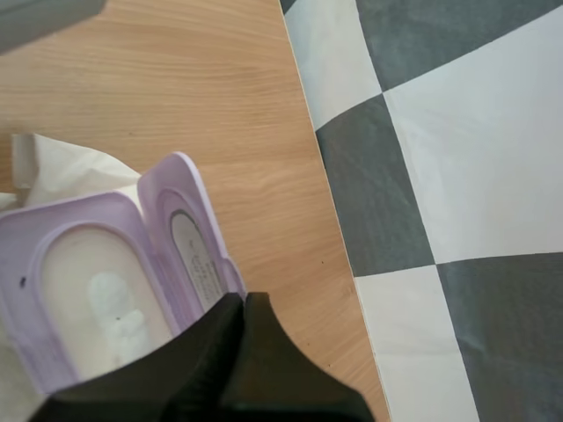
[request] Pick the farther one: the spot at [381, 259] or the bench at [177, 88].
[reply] The spot at [381, 259].
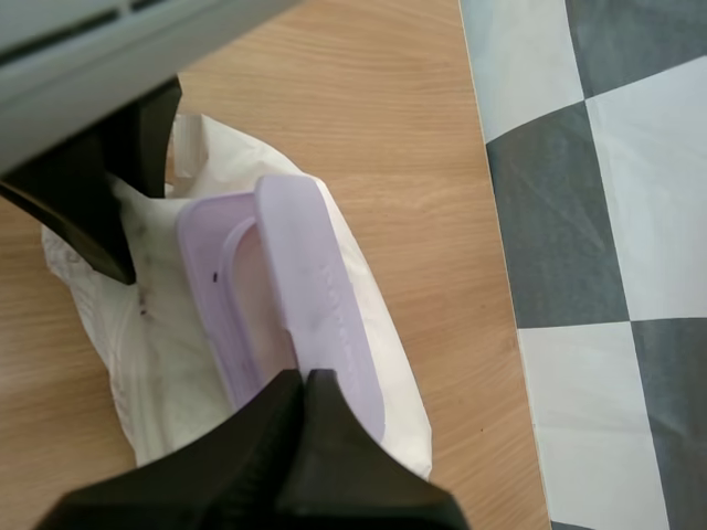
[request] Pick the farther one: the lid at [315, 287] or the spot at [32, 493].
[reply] The spot at [32, 493].
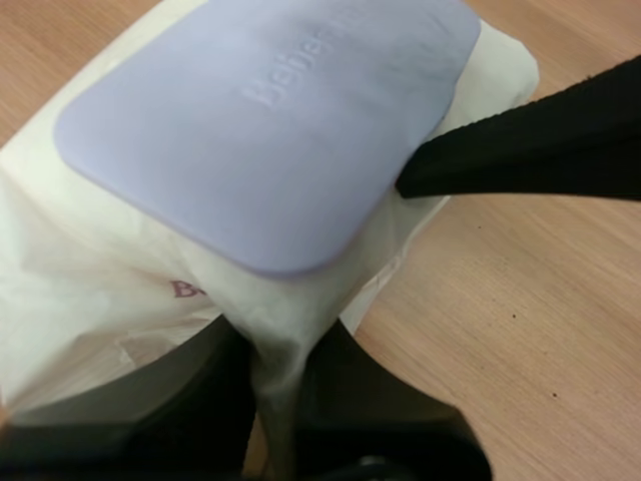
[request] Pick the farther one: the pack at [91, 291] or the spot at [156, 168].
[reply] The pack at [91, 291].
